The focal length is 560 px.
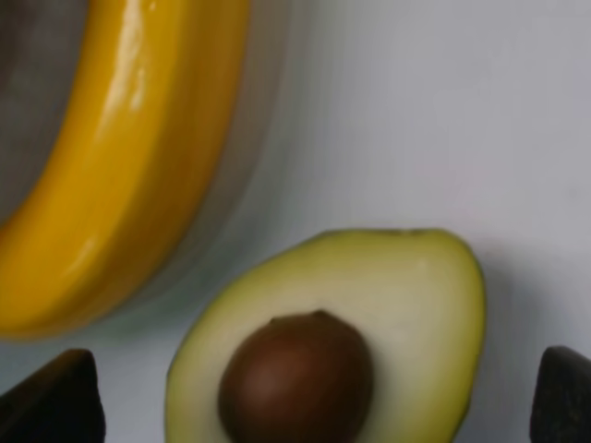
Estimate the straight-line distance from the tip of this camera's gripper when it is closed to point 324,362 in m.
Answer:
0.016

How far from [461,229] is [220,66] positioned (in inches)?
3.33

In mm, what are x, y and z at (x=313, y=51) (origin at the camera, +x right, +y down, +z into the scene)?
(5, -50, 163)

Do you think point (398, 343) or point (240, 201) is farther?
point (240, 201)

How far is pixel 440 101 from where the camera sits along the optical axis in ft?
0.527

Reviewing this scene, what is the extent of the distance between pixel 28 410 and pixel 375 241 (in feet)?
0.291

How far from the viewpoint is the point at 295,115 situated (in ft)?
0.549

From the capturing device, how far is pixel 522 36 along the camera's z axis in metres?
0.154

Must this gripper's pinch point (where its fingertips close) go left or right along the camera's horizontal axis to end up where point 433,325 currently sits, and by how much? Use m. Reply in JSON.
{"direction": "right", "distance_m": 0.032}

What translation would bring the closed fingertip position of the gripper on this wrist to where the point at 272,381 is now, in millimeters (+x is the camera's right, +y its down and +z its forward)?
(-8, 8, 14)

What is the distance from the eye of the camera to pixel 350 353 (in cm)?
13.9

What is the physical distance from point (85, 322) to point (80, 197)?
0.127 feet

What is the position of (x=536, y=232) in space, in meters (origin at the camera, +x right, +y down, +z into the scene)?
(0.069, 0.003, 0.163)

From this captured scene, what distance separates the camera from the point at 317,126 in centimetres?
16.7

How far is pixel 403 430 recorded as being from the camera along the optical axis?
0.145 m

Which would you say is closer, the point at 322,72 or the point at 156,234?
the point at 156,234

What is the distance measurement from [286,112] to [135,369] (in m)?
0.100

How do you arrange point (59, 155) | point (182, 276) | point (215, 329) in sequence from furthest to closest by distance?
point (182, 276) → point (215, 329) → point (59, 155)

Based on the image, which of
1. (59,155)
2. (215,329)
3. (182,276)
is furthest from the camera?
(182,276)

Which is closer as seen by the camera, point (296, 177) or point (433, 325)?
point (433, 325)

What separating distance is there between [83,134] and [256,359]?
6.6 centimetres

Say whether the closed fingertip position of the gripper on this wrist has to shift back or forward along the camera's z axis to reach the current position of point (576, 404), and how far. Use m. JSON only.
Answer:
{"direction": "back", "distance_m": 0.020}

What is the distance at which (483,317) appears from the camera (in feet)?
0.461

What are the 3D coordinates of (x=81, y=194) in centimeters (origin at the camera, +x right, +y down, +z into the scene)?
(-4.9, -0.6, 12.9)

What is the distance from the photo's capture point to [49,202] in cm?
13.2

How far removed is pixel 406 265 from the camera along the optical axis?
14.3 cm

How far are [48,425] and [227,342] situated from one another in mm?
60
